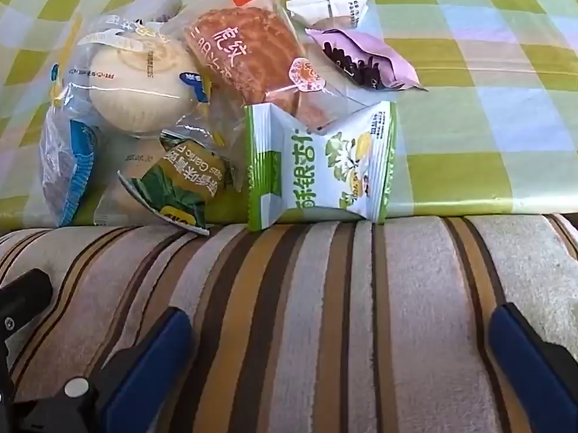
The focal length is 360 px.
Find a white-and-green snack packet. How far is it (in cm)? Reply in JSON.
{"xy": [301, 169], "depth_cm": 15.4}
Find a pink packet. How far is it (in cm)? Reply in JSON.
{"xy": [372, 66], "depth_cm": 20.6}
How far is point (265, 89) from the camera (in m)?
0.167
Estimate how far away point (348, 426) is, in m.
0.082
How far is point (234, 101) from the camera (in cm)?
17.9
